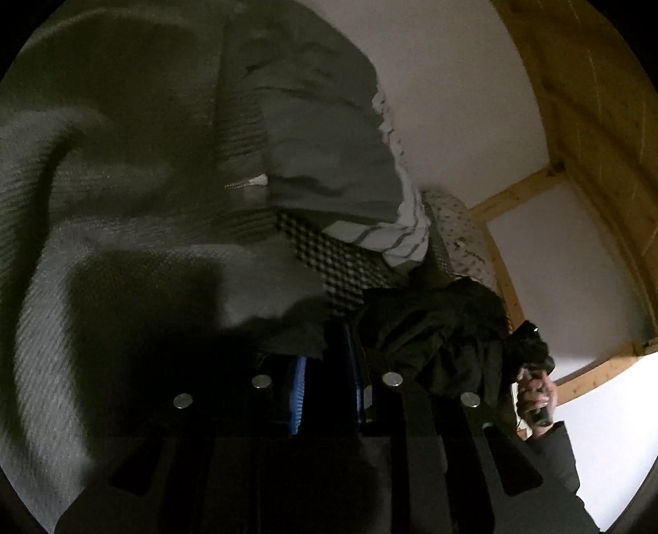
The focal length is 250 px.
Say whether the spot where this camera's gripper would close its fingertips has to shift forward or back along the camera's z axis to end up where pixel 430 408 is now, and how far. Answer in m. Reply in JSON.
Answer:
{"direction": "back", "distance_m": 0.069}

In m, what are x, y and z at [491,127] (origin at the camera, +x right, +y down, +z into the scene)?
(0.758, -0.656, 0.812)

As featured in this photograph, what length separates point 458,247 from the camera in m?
0.941

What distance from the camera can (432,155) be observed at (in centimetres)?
98.4

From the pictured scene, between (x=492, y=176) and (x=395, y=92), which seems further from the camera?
(x=492, y=176)

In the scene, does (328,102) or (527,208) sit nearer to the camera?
(328,102)

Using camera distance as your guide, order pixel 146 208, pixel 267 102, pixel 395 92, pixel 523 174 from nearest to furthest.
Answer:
1. pixel 146 208
2. pixel 267 102
3. pixel 395 92
4. pixel 523 174

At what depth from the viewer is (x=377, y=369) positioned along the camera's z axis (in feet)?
0.273

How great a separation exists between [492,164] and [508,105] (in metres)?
0.345

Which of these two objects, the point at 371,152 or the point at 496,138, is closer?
the point at 371,152

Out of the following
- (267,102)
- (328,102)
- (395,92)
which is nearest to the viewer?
(267,102)

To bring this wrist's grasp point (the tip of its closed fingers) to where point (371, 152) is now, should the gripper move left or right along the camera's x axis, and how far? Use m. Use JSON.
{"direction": "right", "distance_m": 0.063}

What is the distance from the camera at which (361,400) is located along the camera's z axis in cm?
7.0

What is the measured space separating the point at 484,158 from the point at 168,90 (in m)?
1.303

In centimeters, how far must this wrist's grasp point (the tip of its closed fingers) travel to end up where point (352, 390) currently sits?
5.5

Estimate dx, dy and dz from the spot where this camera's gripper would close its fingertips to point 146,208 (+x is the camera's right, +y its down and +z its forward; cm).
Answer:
(-9.8, -7.0, -2.0)

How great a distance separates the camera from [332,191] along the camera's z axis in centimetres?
25.5

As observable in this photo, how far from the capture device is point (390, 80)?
27.70 inches

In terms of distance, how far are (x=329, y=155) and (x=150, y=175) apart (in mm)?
187

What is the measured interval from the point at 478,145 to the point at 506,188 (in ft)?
1.307

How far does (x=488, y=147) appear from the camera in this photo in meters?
0.901

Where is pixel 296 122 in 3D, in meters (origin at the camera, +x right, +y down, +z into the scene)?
(-0.028, -0.152, 0.221)

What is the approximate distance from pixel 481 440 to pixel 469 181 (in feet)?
4.470

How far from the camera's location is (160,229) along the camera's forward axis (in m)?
0.117

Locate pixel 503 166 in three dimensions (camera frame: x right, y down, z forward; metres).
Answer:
(0.937, -0.551, 0.978)

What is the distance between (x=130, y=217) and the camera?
0.103 meters

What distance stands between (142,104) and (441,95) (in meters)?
1.038
